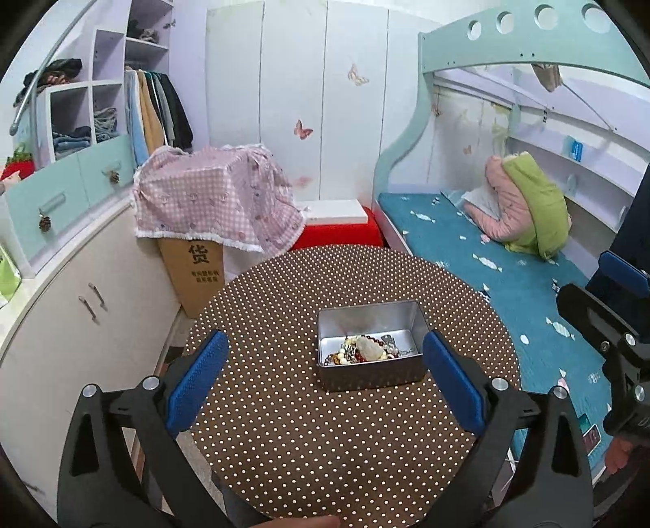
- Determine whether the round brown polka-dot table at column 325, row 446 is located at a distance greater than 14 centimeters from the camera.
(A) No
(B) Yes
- (B) Yes
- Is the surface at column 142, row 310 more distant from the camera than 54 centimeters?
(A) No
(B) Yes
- (B) Yes
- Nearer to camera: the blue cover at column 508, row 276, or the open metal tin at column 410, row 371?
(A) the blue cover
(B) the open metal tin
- (B) the open metal tin
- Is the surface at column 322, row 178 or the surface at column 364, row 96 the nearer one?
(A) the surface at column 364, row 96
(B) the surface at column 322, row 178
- (A) the surface at column 364, row 96
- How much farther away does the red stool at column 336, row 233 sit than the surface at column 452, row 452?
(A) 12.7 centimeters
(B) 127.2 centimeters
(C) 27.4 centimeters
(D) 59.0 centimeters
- (B) 127.2 centimeters
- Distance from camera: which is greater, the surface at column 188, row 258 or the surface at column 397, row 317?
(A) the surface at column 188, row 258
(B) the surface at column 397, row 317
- (A) the surface at column 188, row 258
